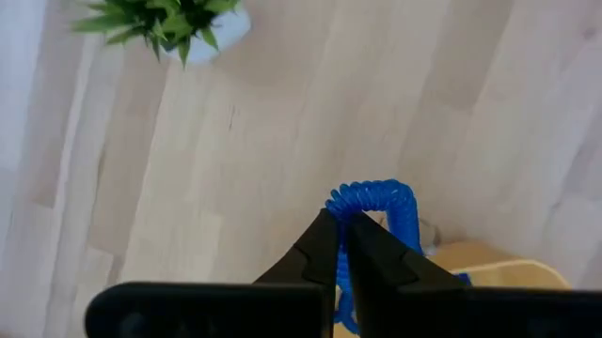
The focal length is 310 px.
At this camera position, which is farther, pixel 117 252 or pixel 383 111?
pixel 117 252

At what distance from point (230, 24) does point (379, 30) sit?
0.130 meters

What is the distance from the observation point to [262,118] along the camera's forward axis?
291 millimetres

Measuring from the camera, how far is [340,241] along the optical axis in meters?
0.089

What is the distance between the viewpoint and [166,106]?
30.1 cm

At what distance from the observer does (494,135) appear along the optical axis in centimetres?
27.0

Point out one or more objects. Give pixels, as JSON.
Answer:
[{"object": "blue spring keychain", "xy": [375, 208]}]

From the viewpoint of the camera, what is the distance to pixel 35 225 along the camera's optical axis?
0.330m

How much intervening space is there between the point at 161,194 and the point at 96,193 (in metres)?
0.073

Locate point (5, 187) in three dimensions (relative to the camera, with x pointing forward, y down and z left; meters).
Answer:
(0.331, 0.016, 0.327)

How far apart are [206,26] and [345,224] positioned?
0.184 m

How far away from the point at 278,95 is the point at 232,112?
0.048 metres

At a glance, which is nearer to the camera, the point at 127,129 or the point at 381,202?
the point at 381,202

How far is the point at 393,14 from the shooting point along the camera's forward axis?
0.270 meters

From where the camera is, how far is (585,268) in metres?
0.273

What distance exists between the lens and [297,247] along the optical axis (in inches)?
2.94

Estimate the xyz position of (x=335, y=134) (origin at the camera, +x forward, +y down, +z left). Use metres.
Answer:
(0.285, -0.035, -0.030)

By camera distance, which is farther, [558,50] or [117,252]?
[117,252]
